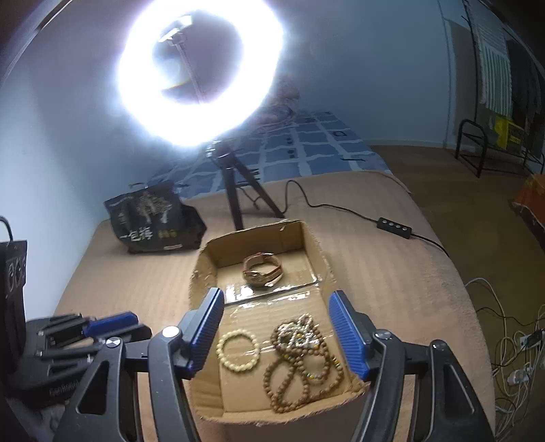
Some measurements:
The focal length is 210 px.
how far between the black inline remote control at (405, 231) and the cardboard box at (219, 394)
About 38.9 cm.
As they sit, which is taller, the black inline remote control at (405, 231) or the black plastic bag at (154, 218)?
The black plastic bag.
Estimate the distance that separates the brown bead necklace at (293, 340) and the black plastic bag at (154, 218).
About 35.6 cm.
